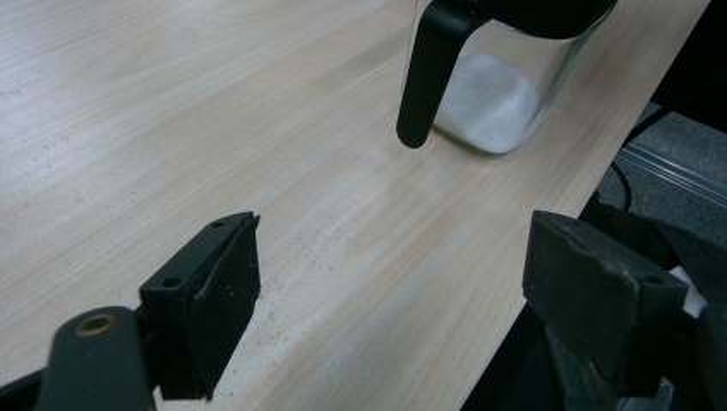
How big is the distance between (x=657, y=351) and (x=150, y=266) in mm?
157

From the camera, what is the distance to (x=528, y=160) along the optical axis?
0.634ft

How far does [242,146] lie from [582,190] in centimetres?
17.0

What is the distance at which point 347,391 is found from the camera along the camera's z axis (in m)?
0.124

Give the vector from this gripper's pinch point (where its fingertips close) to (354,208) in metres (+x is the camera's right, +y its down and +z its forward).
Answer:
(-0.014, -0.006, 0.054)

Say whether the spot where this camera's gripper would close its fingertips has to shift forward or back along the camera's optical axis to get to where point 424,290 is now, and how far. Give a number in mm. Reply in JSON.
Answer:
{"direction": "forward", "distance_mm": 33}

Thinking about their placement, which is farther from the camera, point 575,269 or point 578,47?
point 578,47

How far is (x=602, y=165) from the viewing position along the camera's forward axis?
0.195 meters

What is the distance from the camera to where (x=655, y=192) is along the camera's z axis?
107.9 centimetres

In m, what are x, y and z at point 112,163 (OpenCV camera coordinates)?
(-0.117, -0.020, 0.173)

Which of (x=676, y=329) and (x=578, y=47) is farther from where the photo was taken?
(x=578, y=47)

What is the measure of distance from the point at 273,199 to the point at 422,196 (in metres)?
0.068

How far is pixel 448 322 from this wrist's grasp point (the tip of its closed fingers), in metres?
0.050

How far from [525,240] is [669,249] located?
0.191 m

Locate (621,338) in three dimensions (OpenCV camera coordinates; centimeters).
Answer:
(4.6, 2.4, 6.6)

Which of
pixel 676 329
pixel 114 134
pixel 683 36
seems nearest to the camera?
pixel 676 329

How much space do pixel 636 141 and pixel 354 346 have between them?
1.380 meters

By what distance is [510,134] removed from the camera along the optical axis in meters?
0.181

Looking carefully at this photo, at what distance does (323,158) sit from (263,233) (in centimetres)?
5.0

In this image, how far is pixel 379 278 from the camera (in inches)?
5.85

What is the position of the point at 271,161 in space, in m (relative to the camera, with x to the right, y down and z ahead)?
(-0.044, -0.021, 0.180)

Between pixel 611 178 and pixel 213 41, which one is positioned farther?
pixel 611 178

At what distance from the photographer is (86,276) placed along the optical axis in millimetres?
140

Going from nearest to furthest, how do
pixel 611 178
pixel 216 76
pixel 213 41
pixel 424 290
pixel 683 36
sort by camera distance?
1. pixel 424 290
2. pixel 216 76
3. pixel 213 41
4. pixel 683 36
5. pixel 611 178

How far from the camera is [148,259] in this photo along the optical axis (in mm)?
146

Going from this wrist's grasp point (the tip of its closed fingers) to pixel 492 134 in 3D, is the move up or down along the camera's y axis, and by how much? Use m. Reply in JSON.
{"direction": "up", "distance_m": 0.042}

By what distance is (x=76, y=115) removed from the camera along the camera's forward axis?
0.189m
